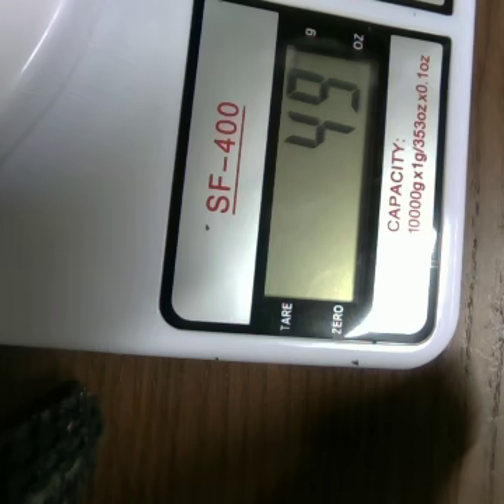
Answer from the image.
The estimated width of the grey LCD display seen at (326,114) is 0.018 metres.
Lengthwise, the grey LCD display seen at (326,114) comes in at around 0.052 metres.
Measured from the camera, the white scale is 0.090 metres away.
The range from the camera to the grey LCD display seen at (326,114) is 0.097 metres.
